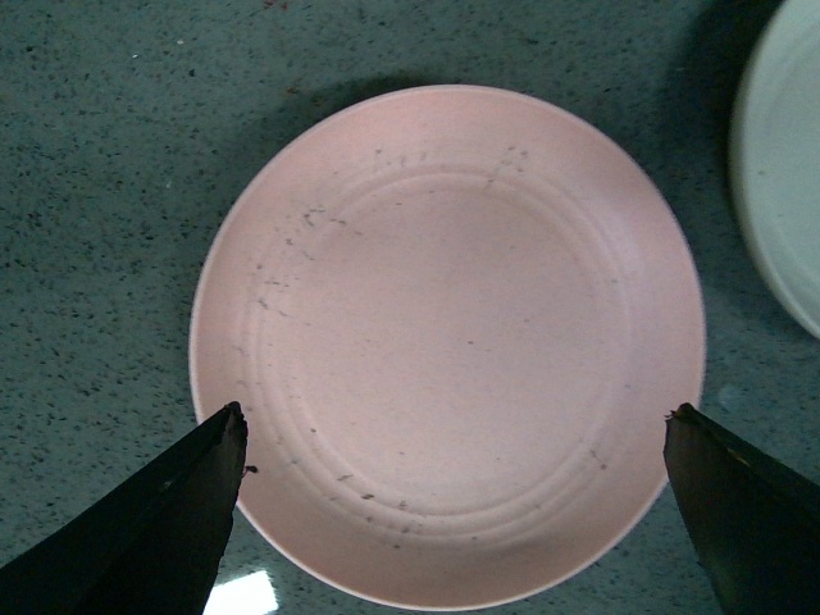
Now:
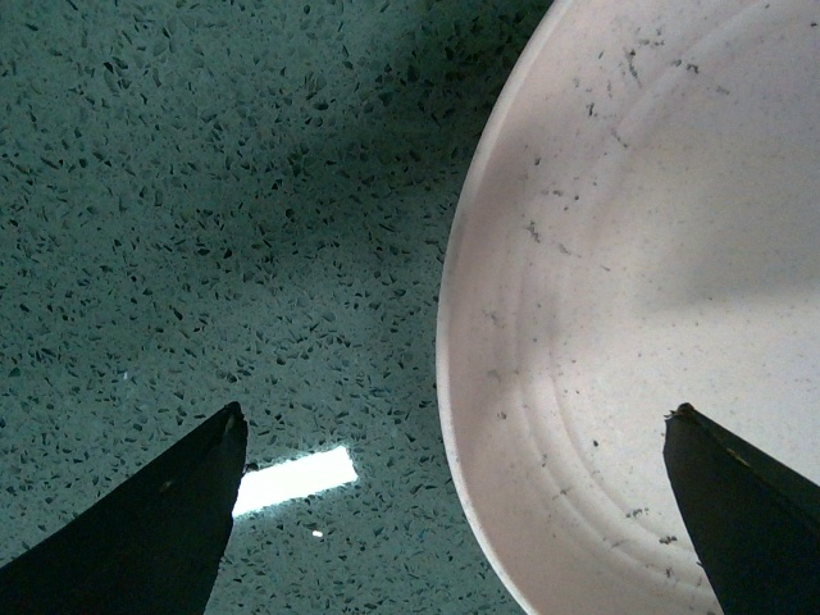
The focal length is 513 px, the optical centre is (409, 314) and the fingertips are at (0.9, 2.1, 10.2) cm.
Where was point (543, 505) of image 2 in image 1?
[279, 469]
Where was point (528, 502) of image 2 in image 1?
[266, 465]
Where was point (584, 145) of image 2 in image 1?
[287, 258]
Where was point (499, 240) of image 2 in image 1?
[239, 305]
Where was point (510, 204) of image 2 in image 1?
[246, 288]
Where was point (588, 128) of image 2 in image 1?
[288, 250]
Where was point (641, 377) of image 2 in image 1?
[335, 387]
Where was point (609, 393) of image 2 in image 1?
[317, 398]
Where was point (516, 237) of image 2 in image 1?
[252, 305]
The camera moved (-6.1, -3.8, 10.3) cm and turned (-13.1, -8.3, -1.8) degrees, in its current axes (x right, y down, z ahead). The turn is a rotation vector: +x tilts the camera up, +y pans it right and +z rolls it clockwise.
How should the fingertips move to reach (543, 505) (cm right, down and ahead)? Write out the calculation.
Match in image 1: (279, 469)
Lens distortion: small
With the camera's turn undone = (279, 469) rotated by (13.1, 8.3, 1.8) degrees = (357, 342)
Shift in x = 357 - 543 = -186 px
Pixels from centre = 357 - 409 = -52 px
Depth = (focal length * move right - pixels from centre * move ahead) / shift = (513 * (-6.1) - (-52) * 10.3) / (-186) = (-3129.3 - (-535.6)) / (-186) = -2593.7 / (-186) = 13.9 cm
Right of the camera = (x - centre x) * depth / focal length = (543 - 409) * 13.9 / 513 = 3.6 cm
Down from the camera = (y - centre y) * depth / focal length = (505 - 314) * 13.9 / 513 = 5.2 cm
From the fingertips = (right, down, depth) - fingertips = (3.6, 5.2, 13.9) - (0.9, 2.1, 10.2) = (2.7, 3.1, 3.7) cm
Between the fingers? no
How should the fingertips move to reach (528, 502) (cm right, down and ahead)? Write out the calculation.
Match in image 1: (266, 465)
Lens distortion: small
With the camera's turn undone = (266, 465) rotated by (13.1, 8.3, 1.8) degrees = (345, 338)
Shift in x = 345 - 528 = -183 px
Pixels from centre = 345 - 409 = -64 px
Depth = (focal length * move right - pixels from centre * move ahead) / shift = (513 * (-6.1) - (-64) * 10.3) / (-183) = (-3129.3 - (-659.2)) / (-183) = -2470.1 / (-183) = 13.5 cm
Right of the camera = (x - centre x) * depth / focal length = (528 - 409) * 13.5 / 513 = 3.1 cm
Down from the camera = (y - centre y) * depth / focal length = (502 - 314) * 13.5 / 513 = 4.9 cm
From the fingertips = (right, down, depth) - fingertips = (3.1, 4.9, 13.5) - (0.9, 2.1, 10.2) = (2.2, 2.8, 3.3) cm
Between the fingers? no
